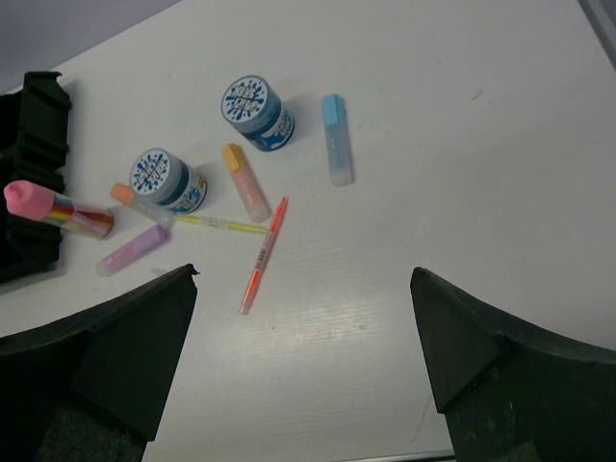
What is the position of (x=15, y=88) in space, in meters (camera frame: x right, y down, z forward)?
(-0.594, -0.277, 0.739)

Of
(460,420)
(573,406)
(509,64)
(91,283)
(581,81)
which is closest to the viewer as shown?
(573,406)

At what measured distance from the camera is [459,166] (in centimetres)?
39.1

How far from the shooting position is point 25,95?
0.572 meters

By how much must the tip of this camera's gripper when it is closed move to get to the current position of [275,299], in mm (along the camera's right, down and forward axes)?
(-40, 61, 275)

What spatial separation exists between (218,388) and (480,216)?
33.6cm

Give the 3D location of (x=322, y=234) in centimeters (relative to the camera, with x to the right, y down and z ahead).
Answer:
(0.7, 0.7, 42.5)

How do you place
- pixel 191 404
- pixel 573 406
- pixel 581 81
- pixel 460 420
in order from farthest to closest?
pixel 191 404, pixel 581 81, pixel 460 420, pixel 573 406

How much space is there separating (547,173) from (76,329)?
0.397m

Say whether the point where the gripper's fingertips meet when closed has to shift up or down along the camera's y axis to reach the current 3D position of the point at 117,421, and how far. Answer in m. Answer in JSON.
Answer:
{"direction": "down", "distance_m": 0.029}

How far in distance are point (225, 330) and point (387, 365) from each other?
0.188m

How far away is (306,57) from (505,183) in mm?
300

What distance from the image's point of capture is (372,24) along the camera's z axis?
18.77 inches

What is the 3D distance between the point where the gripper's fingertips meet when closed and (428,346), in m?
0.053

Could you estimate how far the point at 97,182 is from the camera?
578 millimetres

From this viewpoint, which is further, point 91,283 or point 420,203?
point 91,283

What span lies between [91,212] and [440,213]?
1.471 feet

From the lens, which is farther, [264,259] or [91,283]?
[91,283]

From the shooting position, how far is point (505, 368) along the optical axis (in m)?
0.075

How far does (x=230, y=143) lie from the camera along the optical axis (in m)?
0.488

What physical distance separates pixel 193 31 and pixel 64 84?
0.922 ft

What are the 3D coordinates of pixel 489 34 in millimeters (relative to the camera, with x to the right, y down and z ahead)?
(193, -217, 418)

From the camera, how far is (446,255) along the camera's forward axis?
1.224ft

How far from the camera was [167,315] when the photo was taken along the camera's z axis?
12.4cm

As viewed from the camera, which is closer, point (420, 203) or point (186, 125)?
point (420, 203)

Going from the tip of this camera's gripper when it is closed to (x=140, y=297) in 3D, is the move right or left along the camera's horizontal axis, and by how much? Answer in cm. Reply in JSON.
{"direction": "left", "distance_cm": 4.5}

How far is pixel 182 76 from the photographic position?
57.5 centimetres
